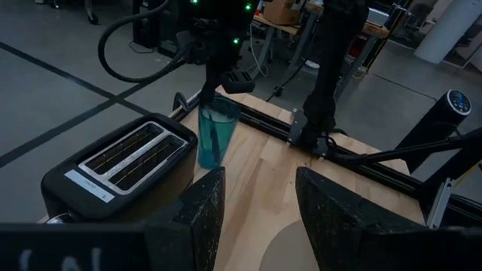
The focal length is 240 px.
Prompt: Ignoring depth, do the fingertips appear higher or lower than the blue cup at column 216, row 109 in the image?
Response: lower

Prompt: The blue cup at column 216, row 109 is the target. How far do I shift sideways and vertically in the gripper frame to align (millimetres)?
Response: left 68 millimetres; down 67 millimetres

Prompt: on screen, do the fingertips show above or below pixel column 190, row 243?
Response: above

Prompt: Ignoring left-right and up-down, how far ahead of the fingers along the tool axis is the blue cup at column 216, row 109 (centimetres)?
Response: about 42.0 centimetres

